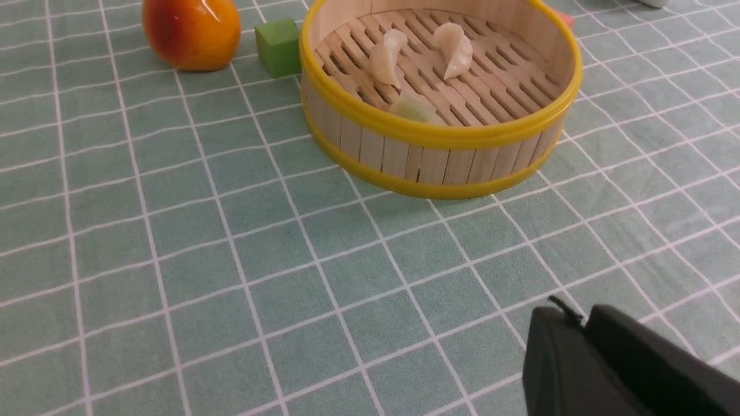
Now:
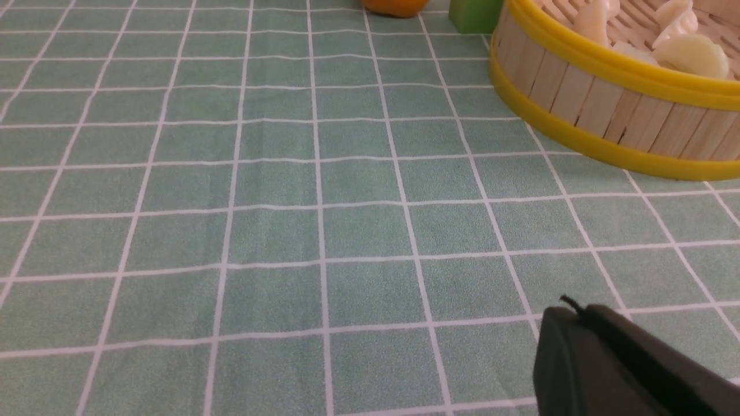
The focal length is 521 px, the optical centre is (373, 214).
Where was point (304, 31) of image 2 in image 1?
[117, 108]
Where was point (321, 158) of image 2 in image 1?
[159, 256]
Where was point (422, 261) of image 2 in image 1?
[267, 340]
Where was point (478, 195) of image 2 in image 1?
[310, 258]
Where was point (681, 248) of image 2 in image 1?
[475, 265]
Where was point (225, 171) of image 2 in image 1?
[67, 296]
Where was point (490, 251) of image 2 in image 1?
[325, 312]
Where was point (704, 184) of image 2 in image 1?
[491, 196]
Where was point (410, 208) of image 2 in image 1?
[251, 288]
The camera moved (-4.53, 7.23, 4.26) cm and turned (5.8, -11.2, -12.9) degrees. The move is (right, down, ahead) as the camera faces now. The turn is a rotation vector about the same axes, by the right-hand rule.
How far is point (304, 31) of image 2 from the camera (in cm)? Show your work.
Match in image 1: (117, 108)
Lens distortion: small
Corrected for the turn = (117, 108) rotated by (-5.8, 11.2, 12.9) degrees = (258, 128)
Disparity in y = 128 - 31 = 97 px
Pixels from centre = 128 - 214 = -86 px
Depth = (focal length * move down - pixels from centre * move ahead) / disparity = (521 * 7.23 - (-86) * 4.26) / 97 = (3766.83 - (-366.36)) / 97 = 4133.19 / 97 = 42.6 cm
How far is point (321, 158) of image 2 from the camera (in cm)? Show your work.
Match in image 1: (159, 256)
Lens distortion: small
Corrected for the turn = (159, 256) rotated by (-5.8, 11.2, 12.9) degrees = (259, 270)
Disparity in y = 270 - 158 = 112 px
Pixels from centre = 270 - 214 = 56 px
Depth = (focal length * move down - pixels from centre * move ahead) / disparity = (521 * 7.23 - 56 * 4.26) / 112 = (3766.83 - 238.56) / 112 = 3528.27 / 112 = 31.5 cm
